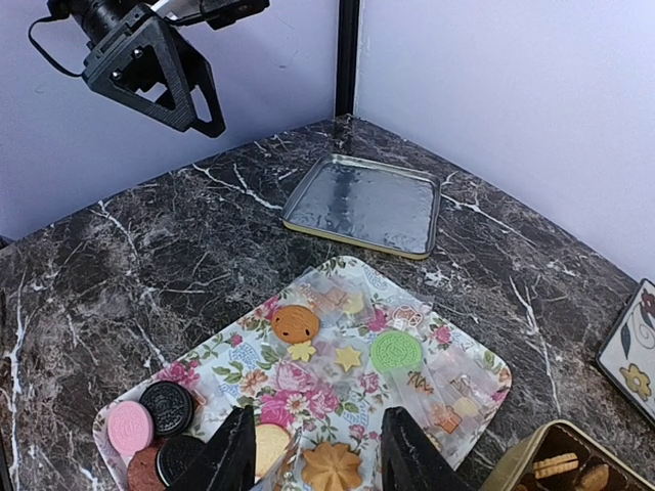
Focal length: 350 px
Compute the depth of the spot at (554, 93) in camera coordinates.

38.7 centimetres

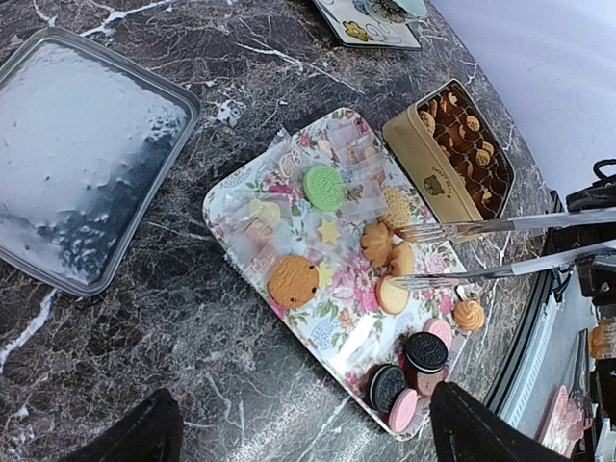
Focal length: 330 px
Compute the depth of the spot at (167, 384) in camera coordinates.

20.1 centimetres

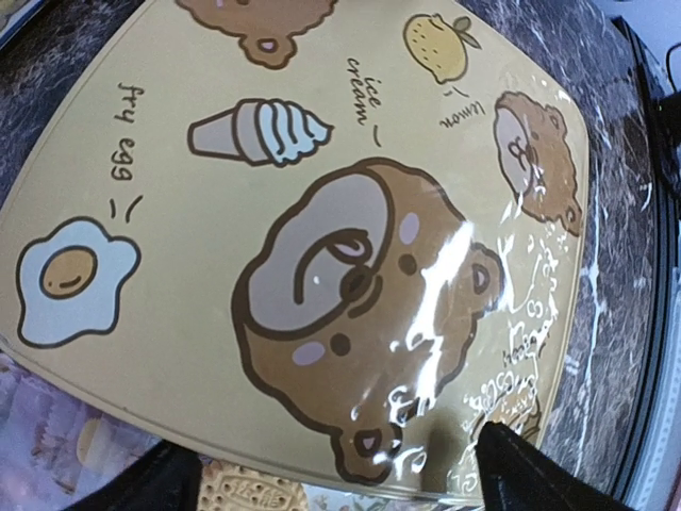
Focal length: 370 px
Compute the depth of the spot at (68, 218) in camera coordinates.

7.2 centimetres

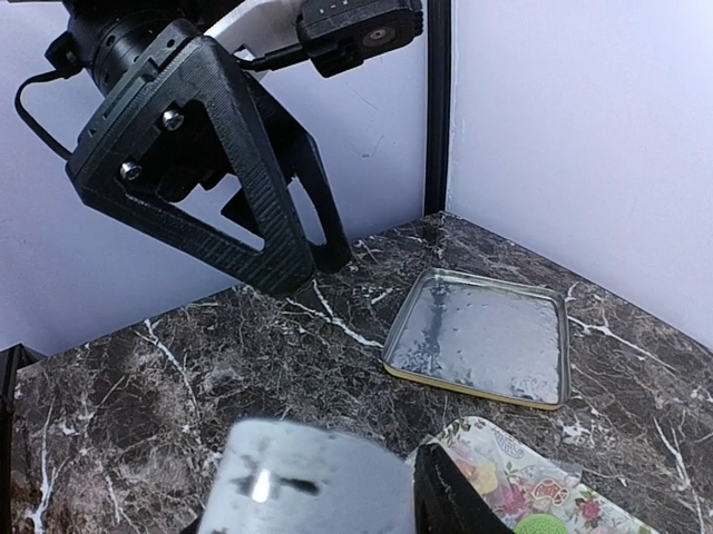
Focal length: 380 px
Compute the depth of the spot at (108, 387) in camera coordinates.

32.8 centimetres

